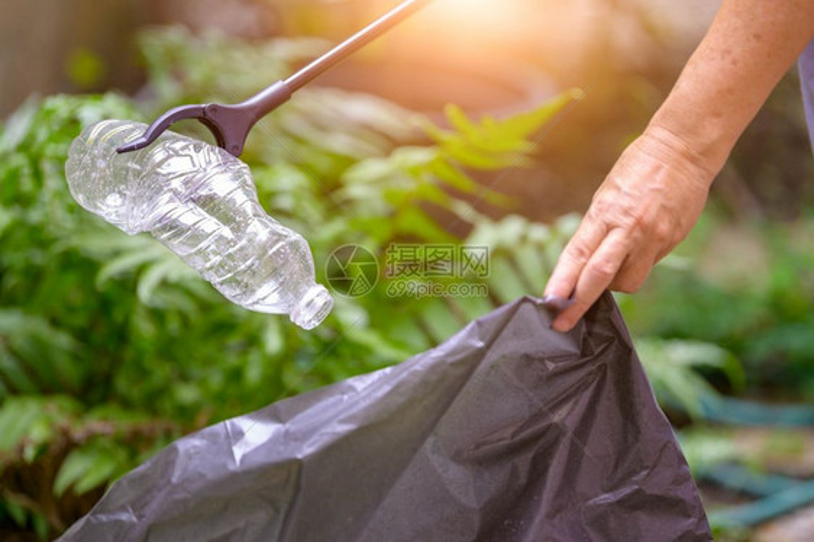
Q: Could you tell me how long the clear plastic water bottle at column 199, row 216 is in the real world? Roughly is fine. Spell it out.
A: nineteen centimetres
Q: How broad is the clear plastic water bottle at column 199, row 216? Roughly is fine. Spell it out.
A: seven centimetres
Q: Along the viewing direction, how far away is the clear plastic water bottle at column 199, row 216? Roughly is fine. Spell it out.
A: eighty-six centimetres
